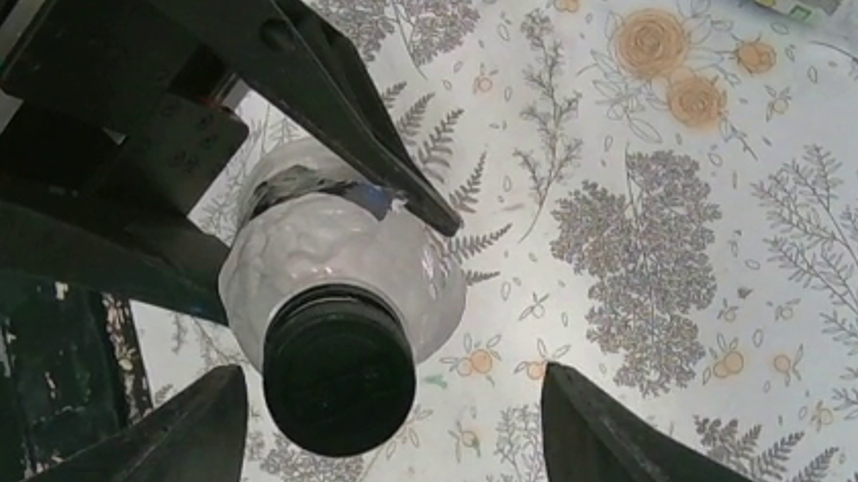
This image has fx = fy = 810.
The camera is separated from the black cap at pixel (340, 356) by 15.3 cm.
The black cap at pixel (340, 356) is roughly 2.8 cm across.
